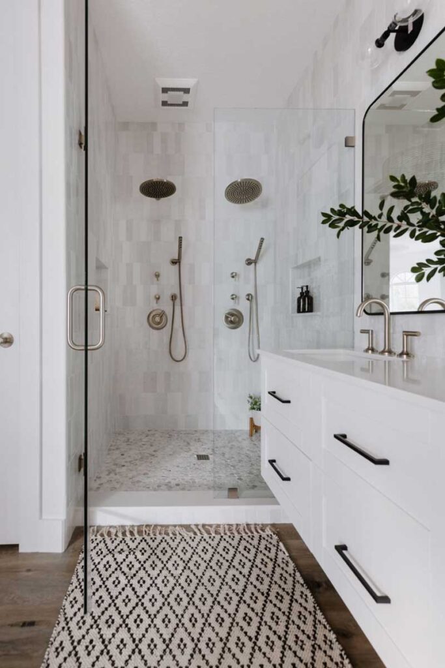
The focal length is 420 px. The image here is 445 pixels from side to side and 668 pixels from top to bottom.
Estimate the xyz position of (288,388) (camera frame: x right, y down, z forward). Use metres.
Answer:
(0.24, 0.20, 1.54)

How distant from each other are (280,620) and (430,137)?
1.71 meters

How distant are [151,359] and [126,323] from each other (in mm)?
386

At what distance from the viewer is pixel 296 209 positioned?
2.21 metres

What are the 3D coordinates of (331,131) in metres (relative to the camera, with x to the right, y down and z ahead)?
(0.56, -1.04, 2.16)

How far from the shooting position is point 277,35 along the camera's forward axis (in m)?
2.54

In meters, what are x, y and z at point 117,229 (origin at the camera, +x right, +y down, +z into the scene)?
(-0.91, -0.91, 3.68)

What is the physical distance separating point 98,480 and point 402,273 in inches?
79.9

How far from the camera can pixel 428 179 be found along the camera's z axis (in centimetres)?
148

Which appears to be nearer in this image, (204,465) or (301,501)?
(301,501)

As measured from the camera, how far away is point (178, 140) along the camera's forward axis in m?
3.70

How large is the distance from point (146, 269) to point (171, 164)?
94 cm

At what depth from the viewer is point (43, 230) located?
1.90m

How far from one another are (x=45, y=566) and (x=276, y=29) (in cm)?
303

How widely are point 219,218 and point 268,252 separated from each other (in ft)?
1.02

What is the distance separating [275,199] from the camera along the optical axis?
7.20ft

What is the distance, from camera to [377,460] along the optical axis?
837 mm

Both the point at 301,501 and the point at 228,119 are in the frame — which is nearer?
the point at 301,501

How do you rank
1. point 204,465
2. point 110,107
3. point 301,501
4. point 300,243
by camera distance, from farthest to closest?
1. point 110,107
2. point 204,465
3. point 300,243
4. point 301,501

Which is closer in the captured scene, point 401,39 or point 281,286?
point 401,39

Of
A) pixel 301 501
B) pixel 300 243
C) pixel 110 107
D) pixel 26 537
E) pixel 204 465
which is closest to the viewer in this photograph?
pixel 301 501

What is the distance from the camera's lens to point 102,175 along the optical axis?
9.95 feet

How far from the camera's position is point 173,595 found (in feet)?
5.03
